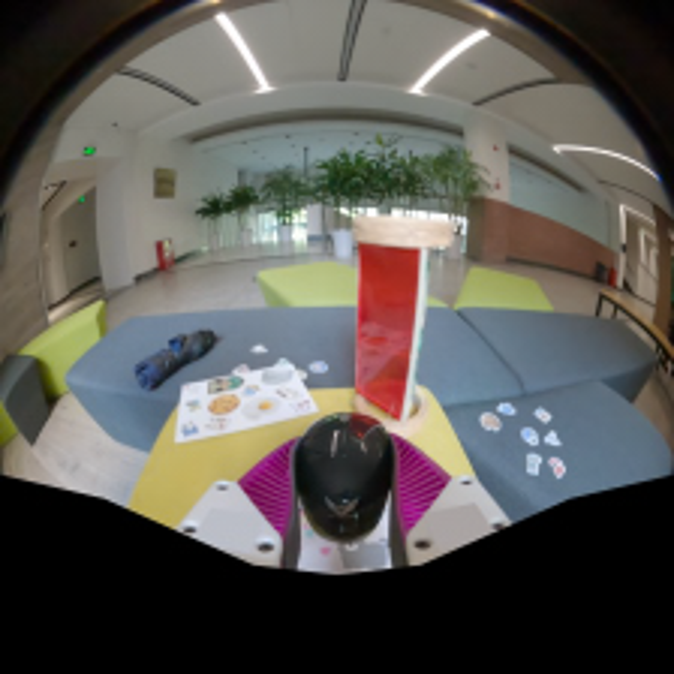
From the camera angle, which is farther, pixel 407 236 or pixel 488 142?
pixel 488 142

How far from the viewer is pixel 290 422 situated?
34.0 centimetres

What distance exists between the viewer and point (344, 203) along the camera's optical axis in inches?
143.88

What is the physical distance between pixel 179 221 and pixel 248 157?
110.55 inches

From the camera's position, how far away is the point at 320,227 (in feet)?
17.24

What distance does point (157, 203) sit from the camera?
152.41 inches

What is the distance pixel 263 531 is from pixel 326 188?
4040mm

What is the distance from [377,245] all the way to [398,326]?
8.5 cm

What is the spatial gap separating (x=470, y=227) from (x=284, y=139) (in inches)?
208.18

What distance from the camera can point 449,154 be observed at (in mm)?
3289

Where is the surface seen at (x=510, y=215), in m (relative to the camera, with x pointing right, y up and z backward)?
(3.488, 2.450, -4.036)

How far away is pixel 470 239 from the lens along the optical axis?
14.376 feet

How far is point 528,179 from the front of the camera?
4.41 metres

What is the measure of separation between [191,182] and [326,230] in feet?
12.40

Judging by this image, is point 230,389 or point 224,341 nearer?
point 230,389

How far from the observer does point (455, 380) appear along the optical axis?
500 mm

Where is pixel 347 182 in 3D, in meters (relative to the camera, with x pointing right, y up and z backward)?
(0.144, 2.233, -3.351)

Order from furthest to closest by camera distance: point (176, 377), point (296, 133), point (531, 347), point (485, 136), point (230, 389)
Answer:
point (296, 133), point (485, 136), point (531, 347), point (176, 377), point (230, 389)

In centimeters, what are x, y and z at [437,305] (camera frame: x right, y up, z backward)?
(35.7, 11.0, -88.8)

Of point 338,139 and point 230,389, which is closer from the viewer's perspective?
point 230,389

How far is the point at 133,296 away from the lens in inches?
110.47

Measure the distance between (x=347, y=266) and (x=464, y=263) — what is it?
3.65 metres

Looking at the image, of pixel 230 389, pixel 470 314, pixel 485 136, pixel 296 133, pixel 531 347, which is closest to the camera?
pixel 230 389
